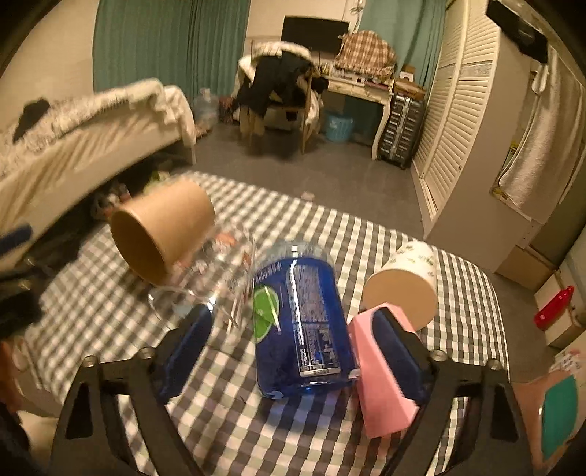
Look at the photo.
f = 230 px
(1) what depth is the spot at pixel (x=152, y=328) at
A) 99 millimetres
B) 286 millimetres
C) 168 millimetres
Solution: C) 168 millimetres
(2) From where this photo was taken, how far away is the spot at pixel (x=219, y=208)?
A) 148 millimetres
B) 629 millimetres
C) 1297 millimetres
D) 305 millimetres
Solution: D) 305 millimetres
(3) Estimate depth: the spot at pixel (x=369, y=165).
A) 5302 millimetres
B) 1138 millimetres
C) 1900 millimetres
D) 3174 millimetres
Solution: C) 1900 millimetres
